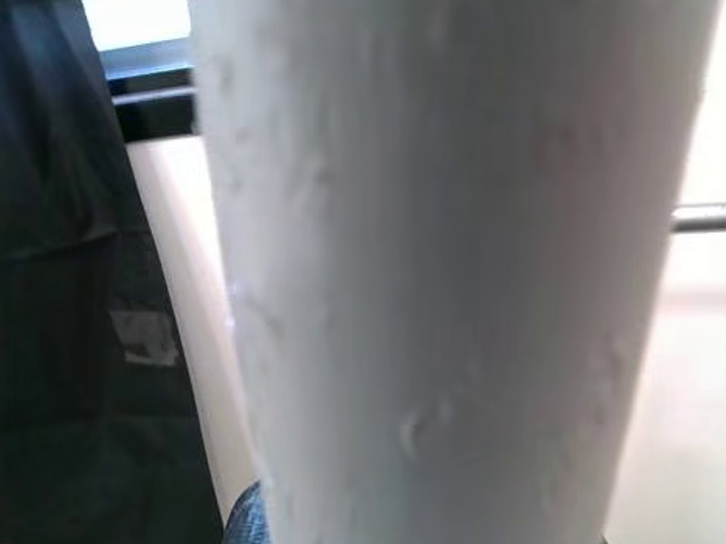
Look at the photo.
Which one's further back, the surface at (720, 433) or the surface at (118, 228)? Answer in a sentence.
The surface at (720, 433) sits farther back.

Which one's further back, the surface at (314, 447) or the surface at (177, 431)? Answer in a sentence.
The surface at (177, 431) sits farther back.

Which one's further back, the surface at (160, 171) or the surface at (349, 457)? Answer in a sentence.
The surface at (160, 171) sits farther back.

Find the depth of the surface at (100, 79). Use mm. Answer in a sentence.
The surface at (100, 79) sits about 502 millimetres away.

